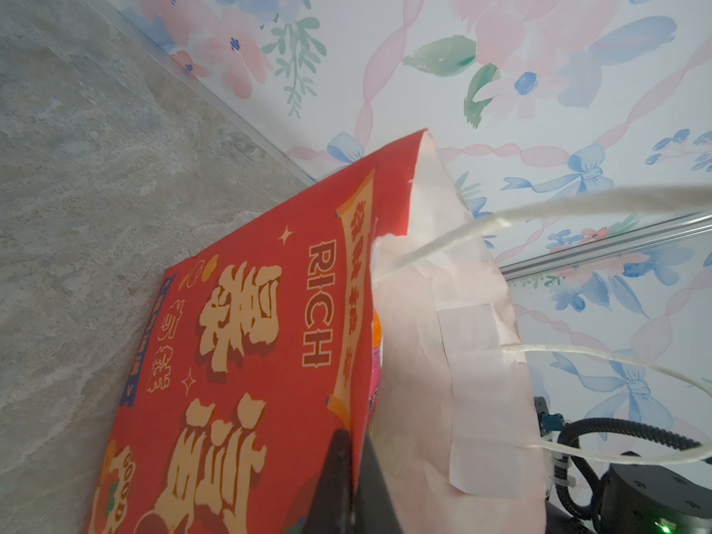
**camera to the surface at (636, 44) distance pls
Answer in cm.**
37.5 centimeters.

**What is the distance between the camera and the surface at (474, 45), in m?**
0.374 meters.

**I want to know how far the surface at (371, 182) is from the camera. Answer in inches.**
5.0 inches.

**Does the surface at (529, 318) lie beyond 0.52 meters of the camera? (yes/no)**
Yes.

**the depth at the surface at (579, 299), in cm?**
71.5 centimeters.

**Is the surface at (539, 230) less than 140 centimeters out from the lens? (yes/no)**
Yes.

